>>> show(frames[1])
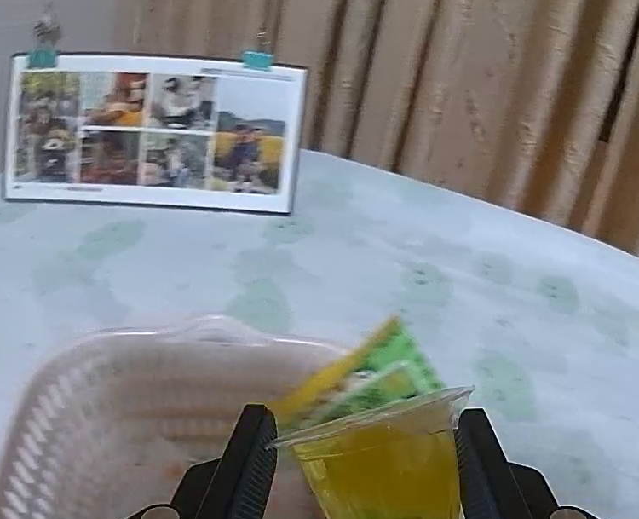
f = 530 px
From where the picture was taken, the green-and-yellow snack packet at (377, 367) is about 21 centimeters away.
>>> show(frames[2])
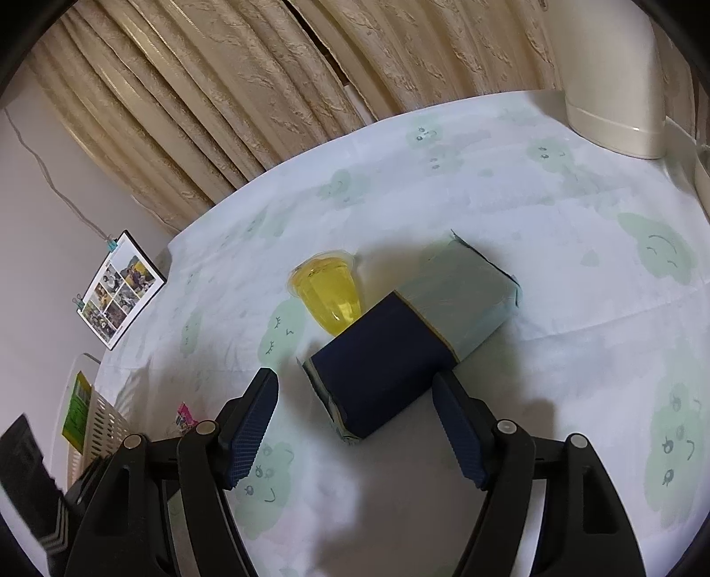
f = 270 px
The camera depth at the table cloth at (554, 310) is 11 centimeters.
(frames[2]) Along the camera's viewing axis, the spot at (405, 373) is 12 centimeters out.
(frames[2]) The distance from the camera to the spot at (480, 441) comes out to 7 centimeters.
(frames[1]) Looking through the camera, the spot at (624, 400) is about 34 centimeters away.
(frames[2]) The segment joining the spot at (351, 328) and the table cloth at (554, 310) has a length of 11 centimeters.
